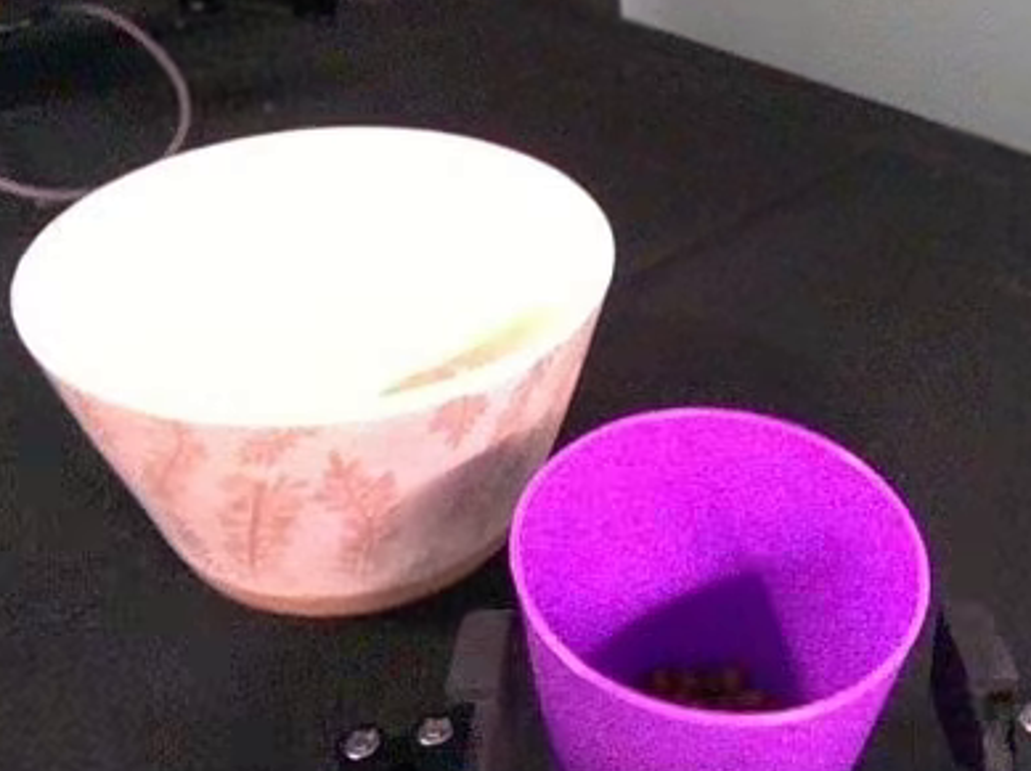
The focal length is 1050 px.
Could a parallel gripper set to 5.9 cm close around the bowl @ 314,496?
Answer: No
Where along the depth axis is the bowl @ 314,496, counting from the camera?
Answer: 0.201 m
